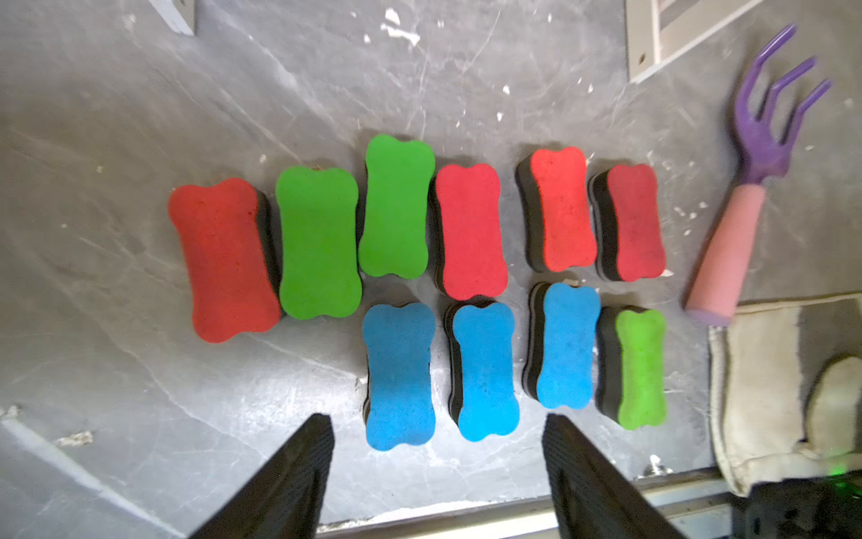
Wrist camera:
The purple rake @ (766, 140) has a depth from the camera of 237 millimeters.
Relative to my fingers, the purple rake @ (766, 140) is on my right.
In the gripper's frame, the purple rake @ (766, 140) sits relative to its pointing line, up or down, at 61 millimeters up.
